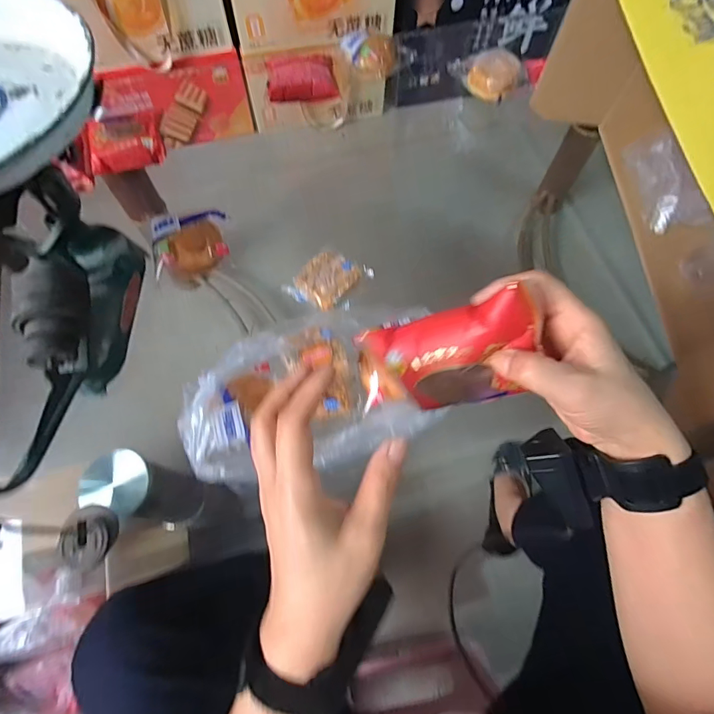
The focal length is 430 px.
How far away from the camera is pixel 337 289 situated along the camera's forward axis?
55.1 centimetres

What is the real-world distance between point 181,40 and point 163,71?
8.7 cm

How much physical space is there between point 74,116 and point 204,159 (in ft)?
3.54

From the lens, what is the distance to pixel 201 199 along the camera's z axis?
4.553 feet

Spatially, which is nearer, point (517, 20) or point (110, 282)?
point (110, 282)

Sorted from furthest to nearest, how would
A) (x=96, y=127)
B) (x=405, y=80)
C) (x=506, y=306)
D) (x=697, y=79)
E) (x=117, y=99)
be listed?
(x=405, y=80) → (x=117, y=99) → (x=96, y=127) → (x=697, y=79) → (x=506, y=306)

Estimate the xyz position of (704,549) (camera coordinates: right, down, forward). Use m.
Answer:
(0.214, 0.119, 0.265)

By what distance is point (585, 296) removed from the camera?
47.97 inches

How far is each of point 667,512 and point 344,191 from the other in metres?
1.42

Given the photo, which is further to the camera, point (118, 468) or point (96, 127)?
point (96, 127)

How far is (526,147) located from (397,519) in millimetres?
1149

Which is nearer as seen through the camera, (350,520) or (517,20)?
(350,520)

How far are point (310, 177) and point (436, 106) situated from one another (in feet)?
1.55

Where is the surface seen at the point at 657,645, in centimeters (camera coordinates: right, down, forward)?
(19.8, 18.9, 28.3)

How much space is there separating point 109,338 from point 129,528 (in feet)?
1.01

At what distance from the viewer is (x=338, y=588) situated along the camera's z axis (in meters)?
0.22

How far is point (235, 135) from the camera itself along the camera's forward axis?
131.5cm

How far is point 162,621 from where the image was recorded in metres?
0.48

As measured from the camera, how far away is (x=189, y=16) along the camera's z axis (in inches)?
40.84

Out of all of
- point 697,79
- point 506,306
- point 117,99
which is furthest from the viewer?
point 117,99

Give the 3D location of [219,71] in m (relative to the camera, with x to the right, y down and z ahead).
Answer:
(-0.371, -0.771, 1.160)

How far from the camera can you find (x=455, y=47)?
1263 millimetres

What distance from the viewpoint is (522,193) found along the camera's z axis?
1.37 m
